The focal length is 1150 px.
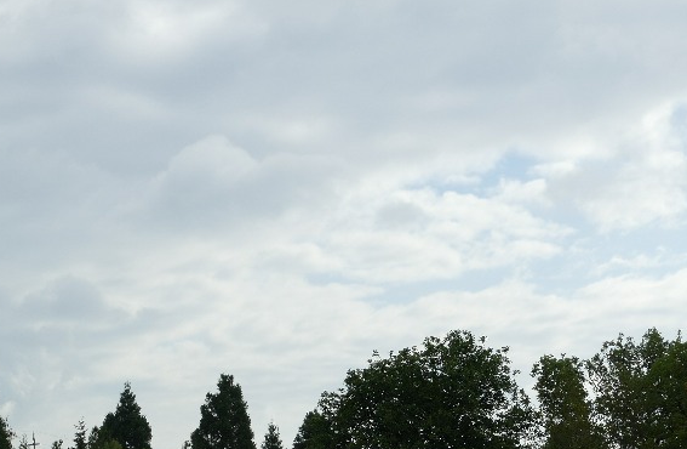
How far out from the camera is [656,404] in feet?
158

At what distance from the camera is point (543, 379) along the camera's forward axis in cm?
5263

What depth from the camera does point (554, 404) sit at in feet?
168

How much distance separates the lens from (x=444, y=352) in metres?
49.8

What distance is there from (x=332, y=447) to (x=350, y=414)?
5.21 ft

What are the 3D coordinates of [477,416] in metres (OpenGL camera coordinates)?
(5.52, -7.98, -48.70)

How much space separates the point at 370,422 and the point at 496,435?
5.22 metres

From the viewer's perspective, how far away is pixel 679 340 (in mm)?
53892

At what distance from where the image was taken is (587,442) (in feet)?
154

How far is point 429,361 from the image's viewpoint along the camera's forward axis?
4951 centimetres

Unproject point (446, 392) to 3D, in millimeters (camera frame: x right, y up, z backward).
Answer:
(4222, -6984, -48611)

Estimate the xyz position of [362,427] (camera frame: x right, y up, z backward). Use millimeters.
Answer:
(782, -8647, -49360)

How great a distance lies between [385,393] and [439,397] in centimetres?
234

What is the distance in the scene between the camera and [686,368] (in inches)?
1957

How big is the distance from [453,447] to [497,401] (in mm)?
2953

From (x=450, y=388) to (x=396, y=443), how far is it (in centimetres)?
321

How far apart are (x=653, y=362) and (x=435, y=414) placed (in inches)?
411

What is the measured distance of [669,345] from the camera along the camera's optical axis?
175ft
